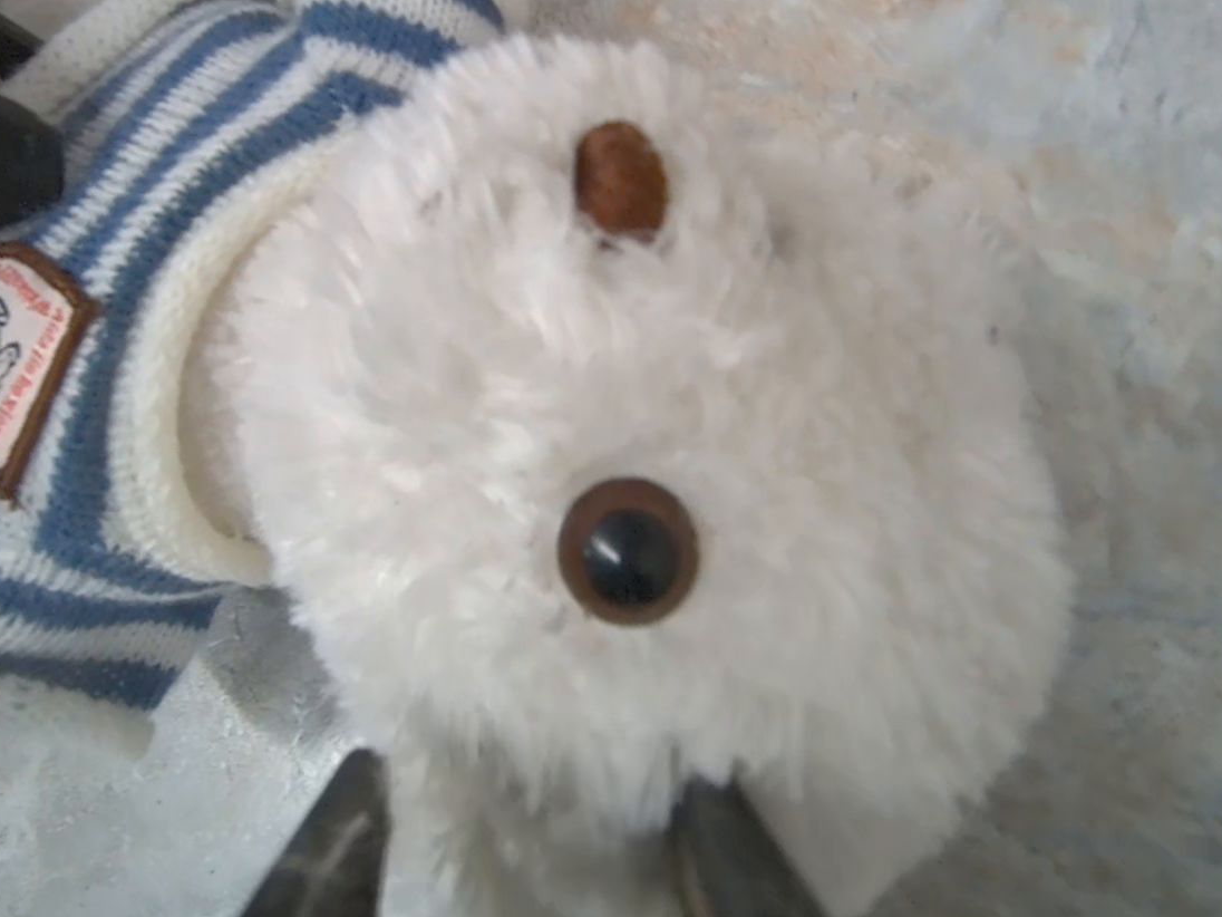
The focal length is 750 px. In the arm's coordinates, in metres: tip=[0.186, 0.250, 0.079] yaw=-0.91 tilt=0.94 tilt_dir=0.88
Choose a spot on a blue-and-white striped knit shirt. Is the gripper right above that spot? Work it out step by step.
Blue-and-white striped knit shirt: at (37, 601)
Going straight down, the gripper lands at: (604, 771)
Error right in the image ≈ -0.080 m
Error up in the image ≈ 0.026 m
Image right, in the arm's axes = (cos(yaw), sin(yaw)) = (cos(-0.91), sin(-0.91)) = (0.614, -0.790)
Image up, in the arm's axes = (-sin(yaw), cos(yaw)) = (0.790, 0.614)
Move = error right × image right + error up × image up = -0.080 × (0.614, -0.790) + 0.026 × (0.790, 0.614) = (-0.029, 0.079) m
New position = tip + move = (0.186, 0.250) + (-0.029, 0.079) = (0.157, 0.329) m
Length of the move = √((-0.029)² + 0.079²) = 0.084 m
Lined up (within 0.02 m)? 0.084 ≥ 0.02, so no
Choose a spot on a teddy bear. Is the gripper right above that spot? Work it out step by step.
Teddy bear: at (483, 350)
Going straight down, the gripper lands at: (604, 771)
Error right in the image ≈ 0.005 m (measured in the arm's xy plane; from this camera angle, the point appears left of the landing spot)
Error up in the image ≈ 0.044 m
Image right, in the arm's axes = (cos(yaw), sin(yaw)) = (cos(-0.91), sin(-0.91)) = (0.614, -0.790)
Image up, in the arm's axes = (-sin(yaw), cos(yaw)) = (0.790, 0.614)
Move = error right × image right + error up × image up = 0.005 × (0.614, -0.790) + 0.044 × (0.790, 0.614) = (0.038, 0.023) m
New position = tip + move = (0.186, 0.250) + (0.038, 0.023) = (0.224, 0.273) m
Length of the move = √(0.038² + 0.023²) = 0.044 m
Lined up (within 0.02 m)? 0.044 ≥ 0.02, so no
